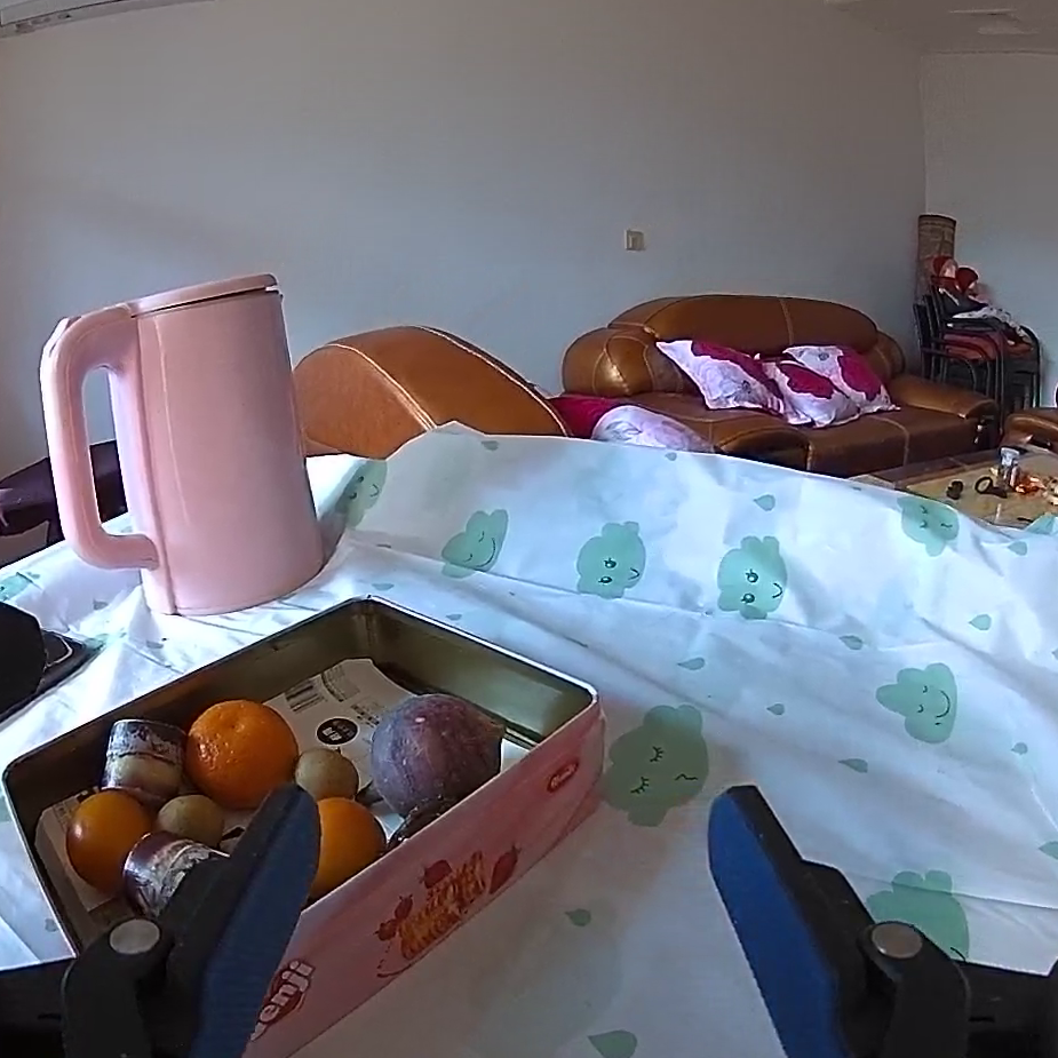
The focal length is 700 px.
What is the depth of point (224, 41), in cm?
166.3
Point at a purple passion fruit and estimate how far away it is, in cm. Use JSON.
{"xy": [437, 755], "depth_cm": 23.7}
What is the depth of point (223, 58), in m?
1.694
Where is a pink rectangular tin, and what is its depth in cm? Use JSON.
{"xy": [455, 876], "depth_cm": 20.9}
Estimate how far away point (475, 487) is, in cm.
50.0
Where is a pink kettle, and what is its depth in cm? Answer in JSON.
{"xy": [192, 448], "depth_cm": 40.1}
